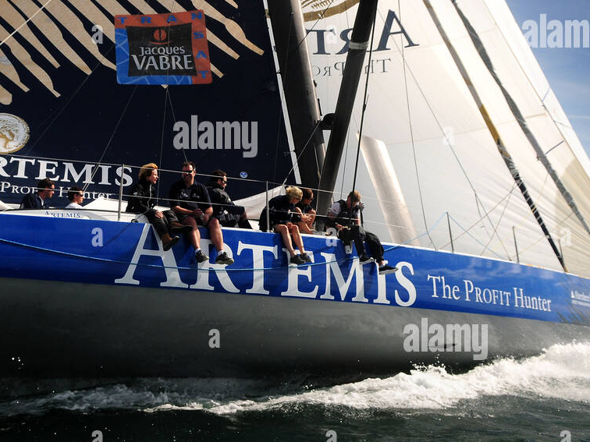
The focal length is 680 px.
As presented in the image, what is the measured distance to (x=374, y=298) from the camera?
748 cm

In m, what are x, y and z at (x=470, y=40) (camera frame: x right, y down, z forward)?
(2.54, -2.63, 10.18)

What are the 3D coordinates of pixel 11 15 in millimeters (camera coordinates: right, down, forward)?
(-4099, -2966, 9365)

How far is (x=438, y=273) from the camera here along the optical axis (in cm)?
805

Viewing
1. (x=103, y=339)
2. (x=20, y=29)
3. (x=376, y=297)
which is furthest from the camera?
(x=20, y=29)

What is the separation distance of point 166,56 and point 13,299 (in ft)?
16.6

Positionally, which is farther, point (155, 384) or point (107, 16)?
point (107, 16)

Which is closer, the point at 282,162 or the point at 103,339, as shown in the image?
the point at 103,339

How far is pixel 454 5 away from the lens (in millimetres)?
9202

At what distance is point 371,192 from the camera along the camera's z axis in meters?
10.2

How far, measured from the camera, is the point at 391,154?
10554mm

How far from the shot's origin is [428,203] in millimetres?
10323

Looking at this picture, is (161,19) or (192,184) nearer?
(192,184)

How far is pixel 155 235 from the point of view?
6.34 meters

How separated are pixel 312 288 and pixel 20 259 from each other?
288 cm

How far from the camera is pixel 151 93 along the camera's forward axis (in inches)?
378

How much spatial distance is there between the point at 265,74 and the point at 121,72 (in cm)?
209

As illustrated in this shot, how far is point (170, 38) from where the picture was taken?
9.73 meters

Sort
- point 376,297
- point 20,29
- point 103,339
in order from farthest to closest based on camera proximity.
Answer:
point 20,29, point 376,297, point 103,339

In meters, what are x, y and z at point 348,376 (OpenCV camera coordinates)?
(0.55, 1.66, 7.56)

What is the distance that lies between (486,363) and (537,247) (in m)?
2.07

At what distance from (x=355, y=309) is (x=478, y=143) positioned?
4.01 m

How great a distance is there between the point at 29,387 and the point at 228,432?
1.90m
